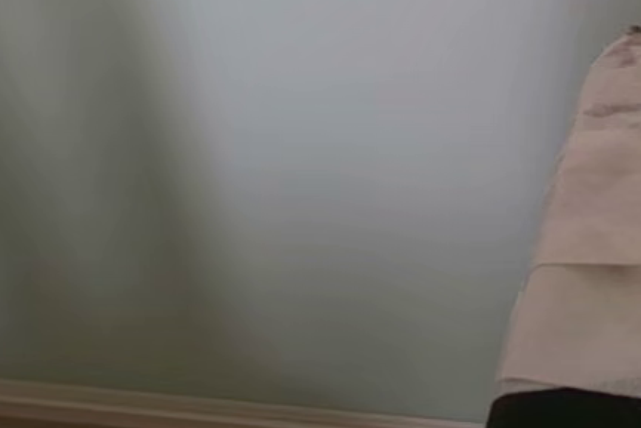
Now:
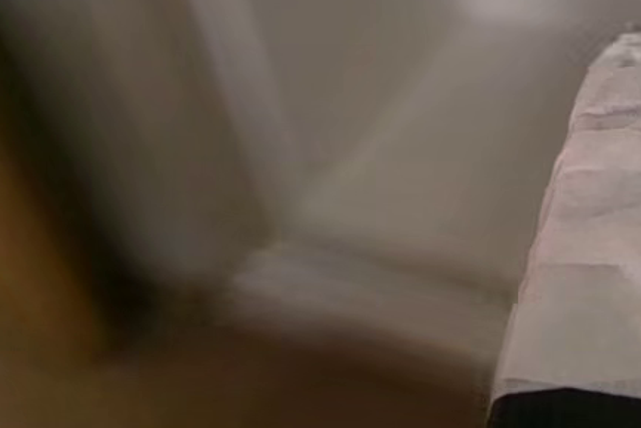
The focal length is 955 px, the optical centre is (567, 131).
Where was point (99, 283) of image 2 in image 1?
out of view
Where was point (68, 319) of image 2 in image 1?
out of view
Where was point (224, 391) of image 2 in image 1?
out of view
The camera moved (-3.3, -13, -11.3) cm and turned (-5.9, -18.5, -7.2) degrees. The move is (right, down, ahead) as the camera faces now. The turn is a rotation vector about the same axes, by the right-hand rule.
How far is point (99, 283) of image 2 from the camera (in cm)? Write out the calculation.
Same point in image 1: out of view, so can't triangulate
Depth ≈ 110.1 cm
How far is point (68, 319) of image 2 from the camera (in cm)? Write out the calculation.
Same point in image 1: out of view, so can't triangulate
Depth ≈ 108.1 cm
